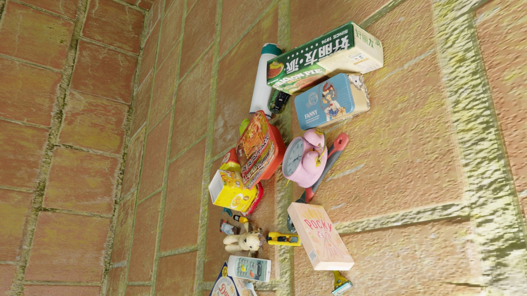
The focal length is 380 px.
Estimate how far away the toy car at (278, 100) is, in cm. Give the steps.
Endpoints: (282, 91), (273, 113)
Actual size ≈ 6.7 cm
Apparent size = sqrt((282 - 273)^2 + (113 - 91)^2) = 24 px
Distance = focal length * actual size / apparent size = 380 * 6.7 / 24 = 106.1 cm
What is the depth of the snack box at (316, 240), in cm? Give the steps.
Endpoints: (298, 203), (337, 270)
Actual size ≈ 15.8 cm
Apparent size = sqrt((337 - 298)^2 + (270 - 203)^2) = 78 px
Distance = focal length * actual size / apparent size = 380 * 15.8 / 78 = 77.0 cm
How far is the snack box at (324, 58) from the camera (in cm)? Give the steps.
Endpoints: (266, 79), (380, 41)
Actual size ≈ 26.3 cm
Apparent size = sqrt((380 - 266)^2 + (79 - 41)^2) = 120 px
Distance = focal length * actual size / apparent size = 380 * 26.3 / 120 = 83.3 cm
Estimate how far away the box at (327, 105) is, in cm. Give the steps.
Endpoints: (296, 112), (366, 88)
Actual size ≈ 16.4 cm
Apparent size = sqrt((366 - 296)^2 + (112 - 88)^2) = 74 px
Distance = focal length * actual size / apparent size = 380 * 16.4 / 74 = 84.2 cm
